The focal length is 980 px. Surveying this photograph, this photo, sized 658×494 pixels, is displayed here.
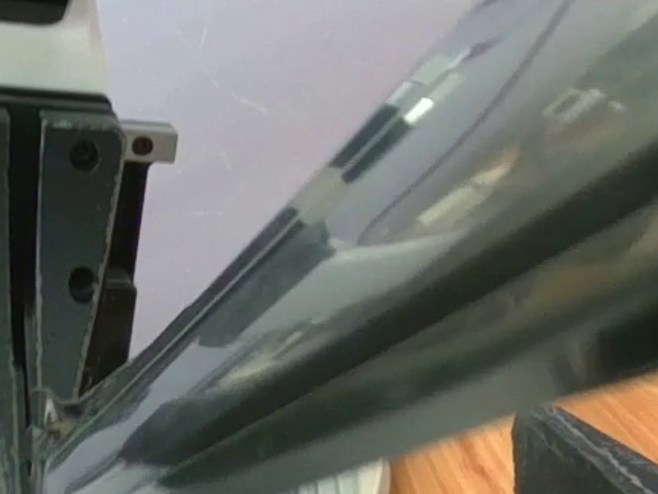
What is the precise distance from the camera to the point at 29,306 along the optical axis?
241mm

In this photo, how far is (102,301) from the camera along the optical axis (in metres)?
0.261

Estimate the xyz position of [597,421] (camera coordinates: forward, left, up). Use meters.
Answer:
(0.578, -0.155, -0.103)

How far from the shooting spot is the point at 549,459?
5.01 inches

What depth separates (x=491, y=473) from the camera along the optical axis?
1.884ft

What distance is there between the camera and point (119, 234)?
0.908 feet

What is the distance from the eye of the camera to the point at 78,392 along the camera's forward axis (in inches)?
9.37

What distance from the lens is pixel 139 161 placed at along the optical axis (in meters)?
0.268

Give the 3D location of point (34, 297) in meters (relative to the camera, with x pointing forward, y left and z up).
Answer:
(0.240, 0.074, -0.013)

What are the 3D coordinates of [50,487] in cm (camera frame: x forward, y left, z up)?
(22.3, 6.6, -5.7)

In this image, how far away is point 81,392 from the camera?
0.240 meters

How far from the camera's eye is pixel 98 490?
0.213 m
